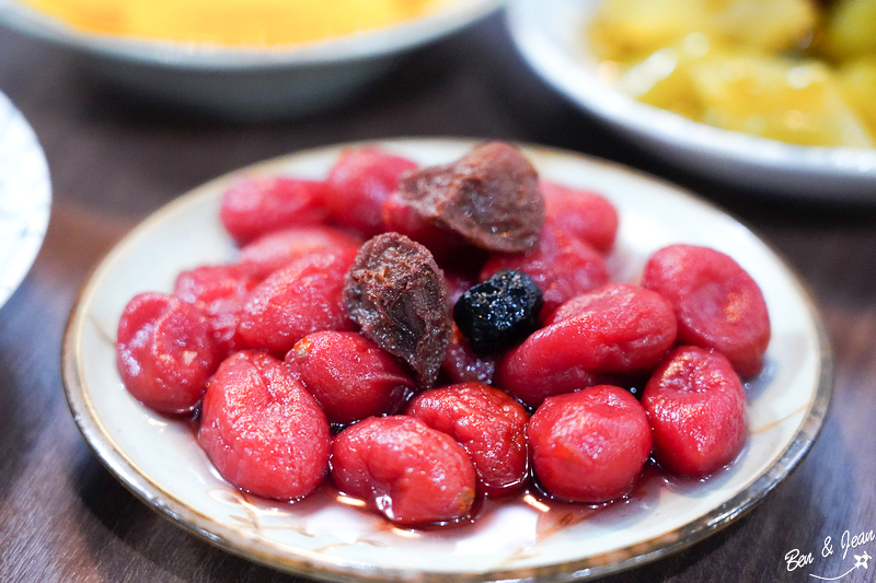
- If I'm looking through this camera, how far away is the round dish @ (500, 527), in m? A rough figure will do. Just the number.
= 0.19
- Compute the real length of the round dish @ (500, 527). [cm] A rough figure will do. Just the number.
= 15
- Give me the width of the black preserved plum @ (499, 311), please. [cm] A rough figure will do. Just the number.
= 2
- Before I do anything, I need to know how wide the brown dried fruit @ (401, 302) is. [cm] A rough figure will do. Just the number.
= 2
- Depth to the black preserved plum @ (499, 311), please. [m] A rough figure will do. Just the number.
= 0.21
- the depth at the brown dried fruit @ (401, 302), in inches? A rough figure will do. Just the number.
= 8
